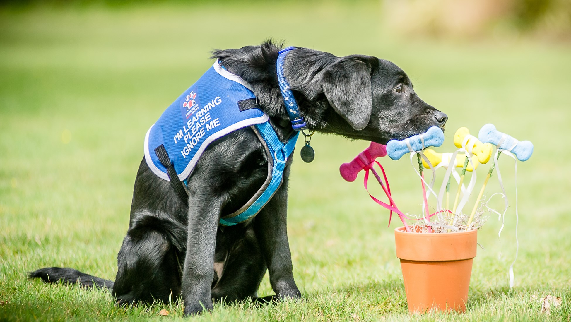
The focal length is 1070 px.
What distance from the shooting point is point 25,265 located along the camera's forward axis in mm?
7504

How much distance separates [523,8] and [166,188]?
43113 millimetres

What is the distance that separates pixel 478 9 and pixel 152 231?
42477 millimetres

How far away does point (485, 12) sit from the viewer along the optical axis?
47469 millimetres

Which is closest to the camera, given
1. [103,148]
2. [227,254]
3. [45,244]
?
[227,254]

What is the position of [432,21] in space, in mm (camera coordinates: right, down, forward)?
(6632, -6276, 48125)

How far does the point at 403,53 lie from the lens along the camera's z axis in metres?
41.1

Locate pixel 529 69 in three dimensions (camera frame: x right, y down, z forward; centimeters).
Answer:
(771, -290, 3375)

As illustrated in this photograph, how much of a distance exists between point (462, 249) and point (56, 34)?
163 feet

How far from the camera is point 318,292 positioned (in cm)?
662

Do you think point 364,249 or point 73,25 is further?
point 73,25

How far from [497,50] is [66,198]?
3382cm

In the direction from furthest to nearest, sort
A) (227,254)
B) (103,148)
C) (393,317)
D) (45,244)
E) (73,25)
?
1. (73,25)
2. (103,148)
3. (45,244)
4. (227,254)
5. (393,317)

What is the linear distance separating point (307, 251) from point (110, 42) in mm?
42004

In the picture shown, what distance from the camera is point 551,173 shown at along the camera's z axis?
14.2m

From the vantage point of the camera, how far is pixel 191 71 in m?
34.1

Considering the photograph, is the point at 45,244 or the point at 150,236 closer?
the point at 150,236

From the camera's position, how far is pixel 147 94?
27609mm

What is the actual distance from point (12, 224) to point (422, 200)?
15.6 ft

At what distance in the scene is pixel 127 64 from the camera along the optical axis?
3706cm

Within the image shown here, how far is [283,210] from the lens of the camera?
6.43 meters

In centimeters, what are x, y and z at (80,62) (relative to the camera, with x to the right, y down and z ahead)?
(-698, -336, 3653)

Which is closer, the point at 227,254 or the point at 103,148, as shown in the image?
the point at 227,254
